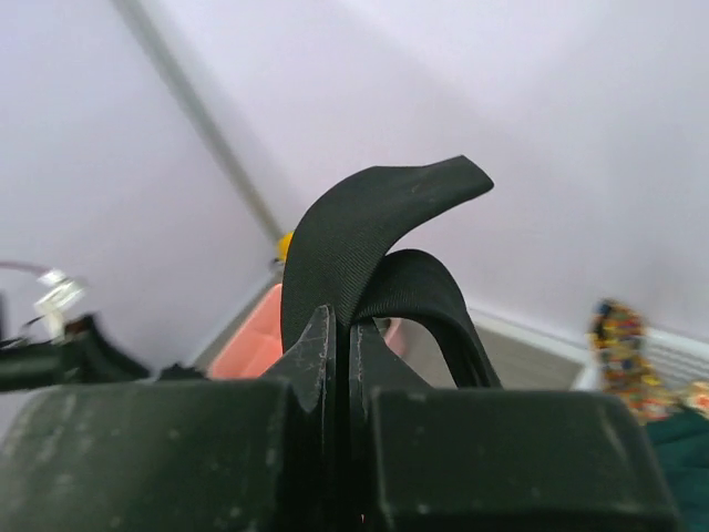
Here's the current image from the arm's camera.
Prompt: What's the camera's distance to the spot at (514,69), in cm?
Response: In this image, the depth of the spot at (514,69) is roughly 42.3 cm.

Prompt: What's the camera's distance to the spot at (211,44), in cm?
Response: In this image, the depth of the spot at (211,44) is roughly 70.9 cm.

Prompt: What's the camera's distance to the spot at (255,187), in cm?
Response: In this image, the depth of the spot at (255,187) is roughly 101.2 cm.

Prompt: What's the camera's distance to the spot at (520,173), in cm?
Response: In this image, the depth of the spot at (520,173) is roughly 50.9 cm.

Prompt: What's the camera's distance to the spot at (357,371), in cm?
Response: In this image, the depth of the spot at (357,371) is roughly 8.9 cm.

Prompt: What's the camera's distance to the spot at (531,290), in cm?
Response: In this image, the depth of the spot at (531,290) is roughly 65.2 cm.

